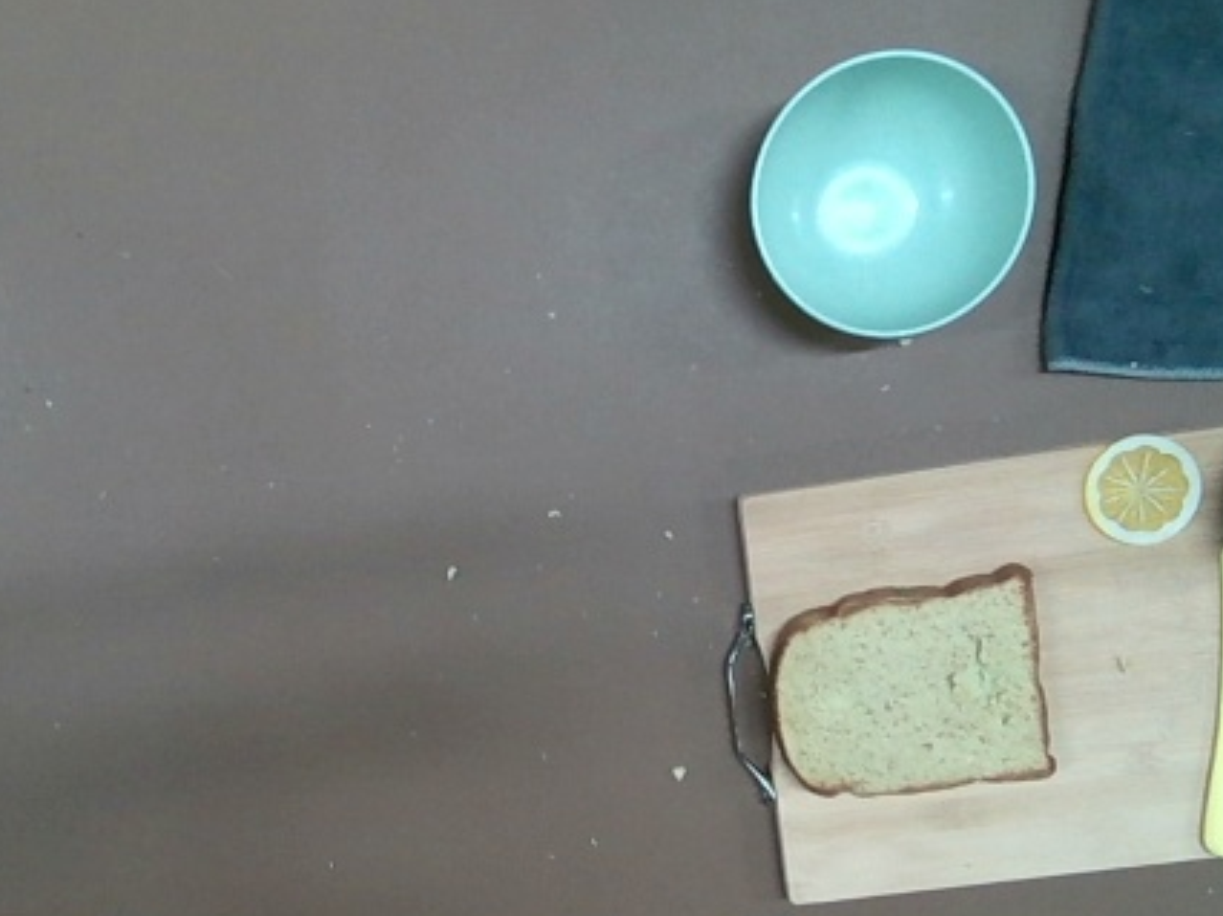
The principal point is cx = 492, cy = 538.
**Question:** The camera defines the axes x forward, y left, z up. What's the position of the slice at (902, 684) relative to it in centimeters?
**Answer:** (60.6, -22.5, -8.0)

